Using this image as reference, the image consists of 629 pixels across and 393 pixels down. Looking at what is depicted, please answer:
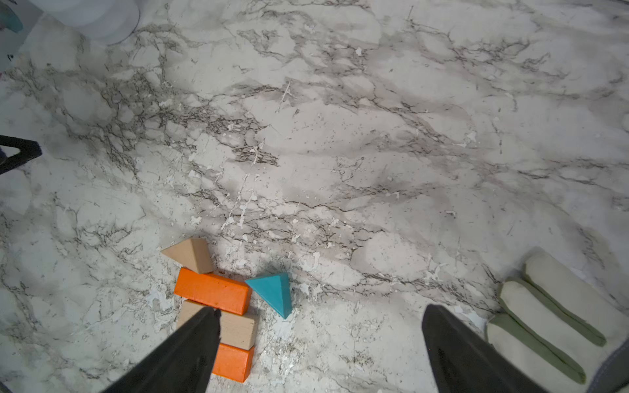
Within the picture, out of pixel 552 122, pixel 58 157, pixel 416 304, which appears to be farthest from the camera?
pixel 58 157

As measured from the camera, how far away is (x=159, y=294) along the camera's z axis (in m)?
0.27

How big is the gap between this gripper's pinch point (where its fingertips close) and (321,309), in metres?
0.16

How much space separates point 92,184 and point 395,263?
41.7 cm

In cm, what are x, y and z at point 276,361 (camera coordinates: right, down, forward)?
(-4.4, 16.8, 23.9)

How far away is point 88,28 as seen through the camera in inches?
12.67

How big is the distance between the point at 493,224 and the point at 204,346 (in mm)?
285

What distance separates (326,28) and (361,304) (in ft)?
1.13

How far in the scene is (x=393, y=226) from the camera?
25.2 cm

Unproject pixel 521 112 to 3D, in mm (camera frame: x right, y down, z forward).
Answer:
(244, -92, 261)

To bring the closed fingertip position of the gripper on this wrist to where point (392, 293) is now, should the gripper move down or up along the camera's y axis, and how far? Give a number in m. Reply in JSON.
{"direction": "down", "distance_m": 0.049}

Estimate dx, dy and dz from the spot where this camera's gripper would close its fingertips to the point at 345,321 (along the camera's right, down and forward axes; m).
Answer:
(0.032, 0.077, 0.144)

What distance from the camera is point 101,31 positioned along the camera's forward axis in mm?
329

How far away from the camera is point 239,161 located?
29.0 cm

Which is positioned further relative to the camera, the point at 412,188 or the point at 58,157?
the point at 58,157

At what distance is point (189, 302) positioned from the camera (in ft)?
0.82

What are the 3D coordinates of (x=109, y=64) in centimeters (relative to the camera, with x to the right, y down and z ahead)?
(-32.6, -19.3, 34.5)

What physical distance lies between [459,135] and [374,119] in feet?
0.33

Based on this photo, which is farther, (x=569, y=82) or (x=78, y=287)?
(x=78, y=287)

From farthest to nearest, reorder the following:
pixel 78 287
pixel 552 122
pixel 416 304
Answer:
pixel 78 287
pixel 552 122
pixel 416 304

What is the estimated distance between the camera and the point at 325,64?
30.3cm

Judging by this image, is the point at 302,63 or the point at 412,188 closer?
the point at 412,188

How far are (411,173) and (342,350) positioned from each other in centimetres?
19.8

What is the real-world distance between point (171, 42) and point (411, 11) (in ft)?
1.17

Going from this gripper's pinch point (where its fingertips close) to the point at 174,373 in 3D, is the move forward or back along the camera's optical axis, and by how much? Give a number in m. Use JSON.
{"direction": "back", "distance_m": 0.021}

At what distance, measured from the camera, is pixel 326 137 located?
0.28 metres

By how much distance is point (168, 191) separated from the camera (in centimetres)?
29.4
